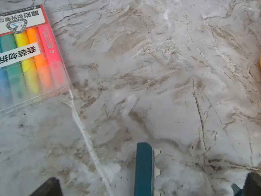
Q1. Report the distance the teal V-shaped pliers seen at (144, 183) lies ahead of the fingertips along the gripper's heading. Use a full sentence.
A1. Looking down the gripper's axis, the fingertips are behind the teal V-shaped pliers seen at (144, 183) by 4.8 cm.

Q2. How far left/right must the TCP travel to sit in line with the teal V-shaped pliers seen at (144, 183)? Use a full sentence.
A2. The TCP must translate sideways to align with the teal V-shaped pliers seen at (144, 183), by 0.4 cm to the left.

